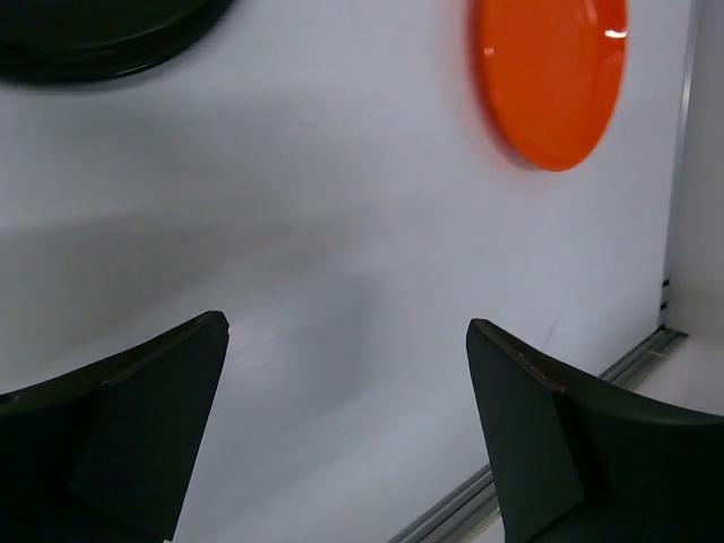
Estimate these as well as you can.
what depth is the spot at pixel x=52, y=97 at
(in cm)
Around 13.2 centimetres.

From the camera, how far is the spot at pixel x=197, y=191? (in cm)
Around 16.2 centimetres.

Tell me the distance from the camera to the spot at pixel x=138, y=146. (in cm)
Around 14.8 centimetres.

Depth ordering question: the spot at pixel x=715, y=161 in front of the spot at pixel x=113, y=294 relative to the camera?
No.

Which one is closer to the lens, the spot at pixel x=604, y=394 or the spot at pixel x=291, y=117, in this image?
The spot at pixel x=604, y=394.

